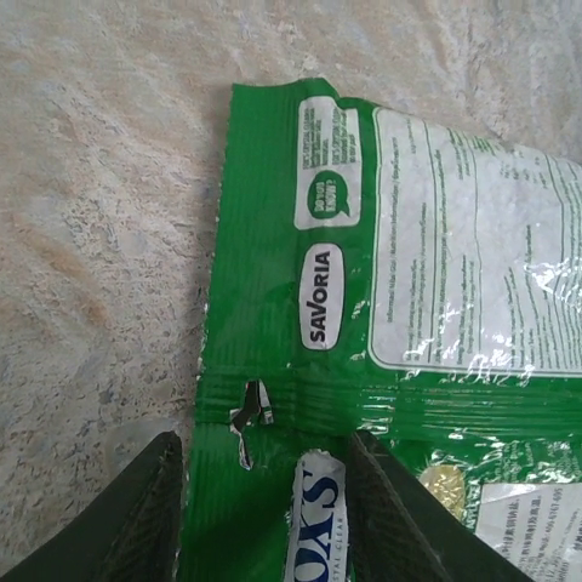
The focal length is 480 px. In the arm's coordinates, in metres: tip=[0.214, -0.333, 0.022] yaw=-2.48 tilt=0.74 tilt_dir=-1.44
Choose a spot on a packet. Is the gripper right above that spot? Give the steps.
Packet: pixel (427, 285)
Spot straight below the gripper: (257, 453)
Gap right in the picture ≈ 0.029 m
Gap up in the picture ≈ 0.034 m
Picture right, in the arm's axes = (cos(yaw), sin(yaw)) = (cos(-2.48), sin(-2.48)) = (-0.789, -0.614)
Picture up, in the arm's axes = (-sin(yaw), cos(yaw)) = (0.614, -0.789)
Move = gap right × picture right + gap up × picture up = 0.029 × (-0.789, -0.614) + 0.034 × (0.614, -0.789) = (-0.002, -0.045) m
Target = tip + move = (0.214, -0.333) + (-0.002, -0.045) = (0.212, -0.378) m
Length of the move = √((-0.002)² + (-0.045)²) = 0.045 m
Lined up (within 0.02 m)? 0.045 ≥ 0.02, so no
